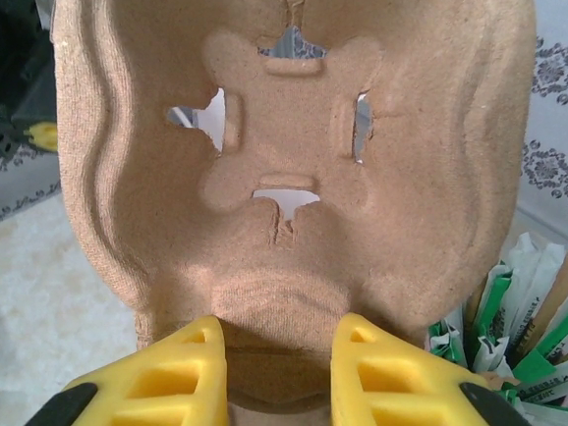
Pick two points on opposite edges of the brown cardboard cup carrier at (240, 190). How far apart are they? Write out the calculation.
Physical span ≈ 10.3 cm
Edges: (63, 190), (517, 190)
Span in the image = 517 - 63 = 454 px
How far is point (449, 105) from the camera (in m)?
0.089
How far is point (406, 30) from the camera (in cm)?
10.2
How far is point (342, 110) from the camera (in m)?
0.123
